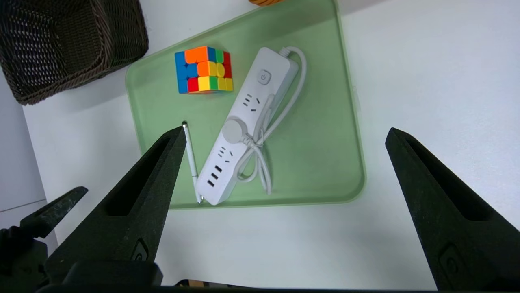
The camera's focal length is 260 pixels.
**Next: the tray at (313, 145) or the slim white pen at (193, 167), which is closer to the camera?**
The tray is closer to the camera.

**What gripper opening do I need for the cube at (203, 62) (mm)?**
About 77 mm, judging by the image.

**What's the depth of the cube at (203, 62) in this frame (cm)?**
The camera is 34.3 cm from the cube at (203, 62).

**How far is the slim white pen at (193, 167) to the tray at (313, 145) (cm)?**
It's about 20.8 cm.

